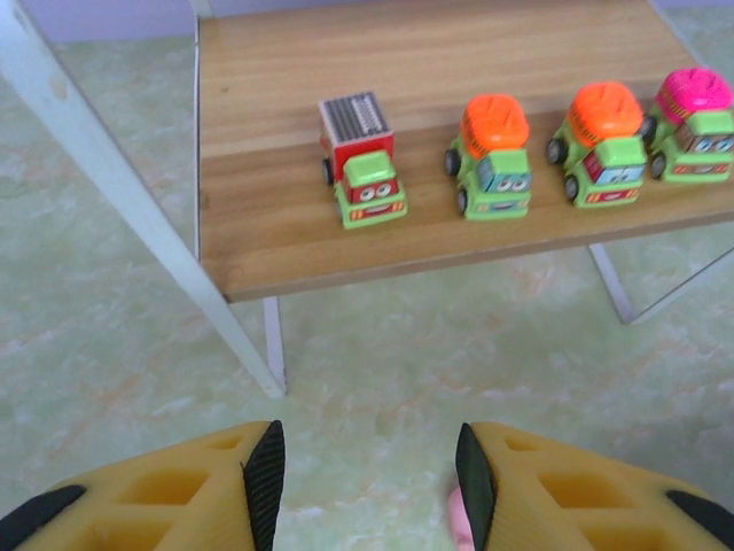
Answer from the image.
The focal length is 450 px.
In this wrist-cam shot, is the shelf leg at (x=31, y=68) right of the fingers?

No.

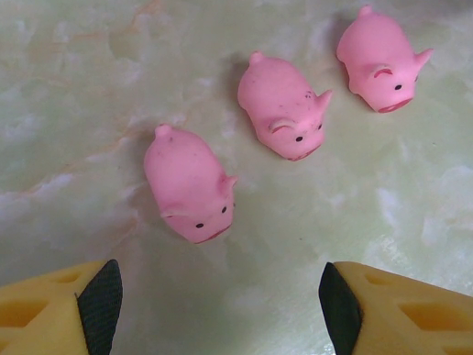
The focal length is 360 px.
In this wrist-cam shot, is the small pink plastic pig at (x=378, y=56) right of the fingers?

Yes.

